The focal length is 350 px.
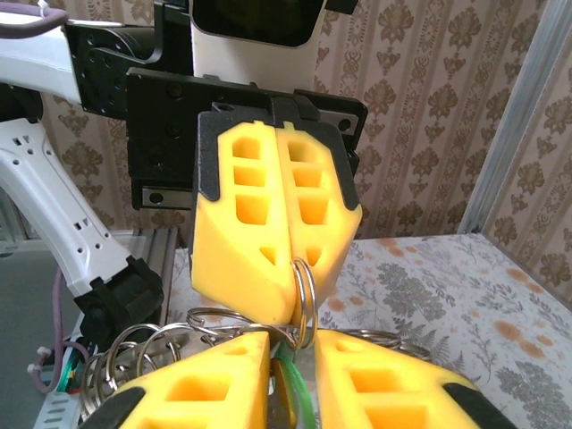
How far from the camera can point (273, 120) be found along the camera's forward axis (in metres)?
0.125

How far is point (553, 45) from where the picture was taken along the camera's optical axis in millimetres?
672

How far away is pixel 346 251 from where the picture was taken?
0.347 ft

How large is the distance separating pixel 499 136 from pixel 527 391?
1.768 feet

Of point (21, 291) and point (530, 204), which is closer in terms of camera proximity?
point (21, 291)

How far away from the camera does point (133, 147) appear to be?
13.7 centimetres

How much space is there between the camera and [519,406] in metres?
0.460

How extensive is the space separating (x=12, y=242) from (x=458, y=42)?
0.940 metres

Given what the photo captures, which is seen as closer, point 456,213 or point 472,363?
point 472,363

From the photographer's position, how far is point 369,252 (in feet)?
2.412

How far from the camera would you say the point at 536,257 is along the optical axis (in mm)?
744

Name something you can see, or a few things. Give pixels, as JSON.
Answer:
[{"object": "thin wire keyring", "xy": [304, 295]}]

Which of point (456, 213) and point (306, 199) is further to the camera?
point (456, 213)

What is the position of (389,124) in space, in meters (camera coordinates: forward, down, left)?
(0.727, -0.187, -0.210)

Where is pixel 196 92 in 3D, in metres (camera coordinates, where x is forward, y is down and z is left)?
(0.129, -0.045, 0.034)

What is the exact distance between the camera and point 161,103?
12.8 centimetres

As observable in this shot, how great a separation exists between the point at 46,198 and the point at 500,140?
2.825 feet

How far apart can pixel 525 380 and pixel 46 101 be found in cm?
86.5
